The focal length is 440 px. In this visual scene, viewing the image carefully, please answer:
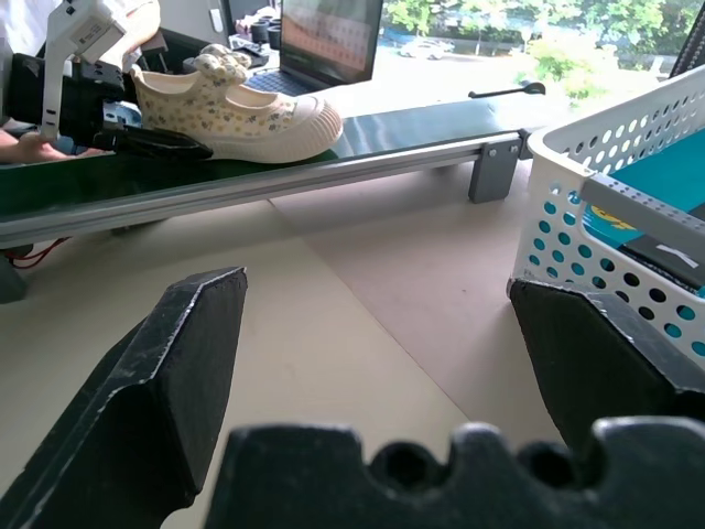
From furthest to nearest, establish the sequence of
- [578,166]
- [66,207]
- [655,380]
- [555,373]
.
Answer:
[66,207] > [578,166] > [555,373] > [655,380]

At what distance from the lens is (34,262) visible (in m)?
0.374

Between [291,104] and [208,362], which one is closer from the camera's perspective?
[208,362]

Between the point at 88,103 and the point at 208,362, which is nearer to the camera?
the point at 208,362

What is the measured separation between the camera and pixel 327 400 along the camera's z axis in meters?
0.277

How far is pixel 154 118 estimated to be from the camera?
350mm

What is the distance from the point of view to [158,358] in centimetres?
6.1

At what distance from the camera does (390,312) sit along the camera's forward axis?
33.4cm

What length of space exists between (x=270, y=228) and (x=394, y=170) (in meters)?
0.129

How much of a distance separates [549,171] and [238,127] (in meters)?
0.237

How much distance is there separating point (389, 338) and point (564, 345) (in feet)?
0.780

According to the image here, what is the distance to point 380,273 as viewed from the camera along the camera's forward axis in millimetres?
368

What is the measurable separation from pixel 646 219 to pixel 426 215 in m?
0.234

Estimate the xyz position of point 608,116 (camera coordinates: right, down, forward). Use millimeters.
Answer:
(177, -101, 289)

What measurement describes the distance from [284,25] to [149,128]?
2.264 ft

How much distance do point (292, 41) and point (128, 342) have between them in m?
0.984

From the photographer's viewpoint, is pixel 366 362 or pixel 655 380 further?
pixel 366 362

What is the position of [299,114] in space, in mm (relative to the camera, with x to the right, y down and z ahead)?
(-39, -124, 356)

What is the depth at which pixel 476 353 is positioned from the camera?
30.3cm

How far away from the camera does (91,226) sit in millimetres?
330

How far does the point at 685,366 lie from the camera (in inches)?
2.40

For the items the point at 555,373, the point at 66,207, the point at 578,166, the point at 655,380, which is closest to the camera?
the point at 655,380

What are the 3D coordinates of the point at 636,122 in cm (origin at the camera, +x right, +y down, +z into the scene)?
(21.2, -10.4, 31.2)
